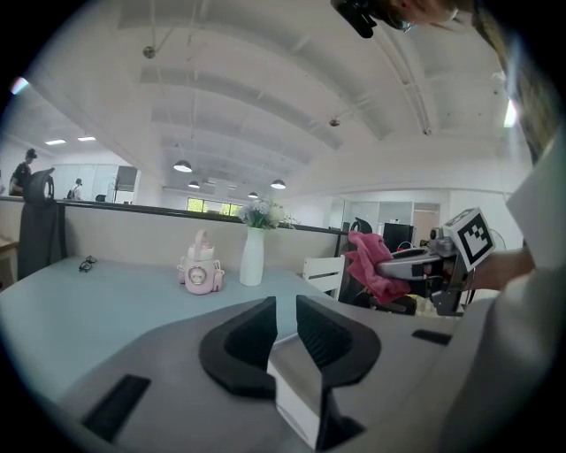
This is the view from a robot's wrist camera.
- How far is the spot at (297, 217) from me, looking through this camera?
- 5.34 metres.
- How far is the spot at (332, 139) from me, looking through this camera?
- 3.33 metres.
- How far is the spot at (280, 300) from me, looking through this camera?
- 0.44 metres.
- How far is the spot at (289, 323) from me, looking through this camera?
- 0.32 metres.
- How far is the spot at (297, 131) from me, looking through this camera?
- 3.24 metres.
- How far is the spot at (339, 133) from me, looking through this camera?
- 3.02 metres.
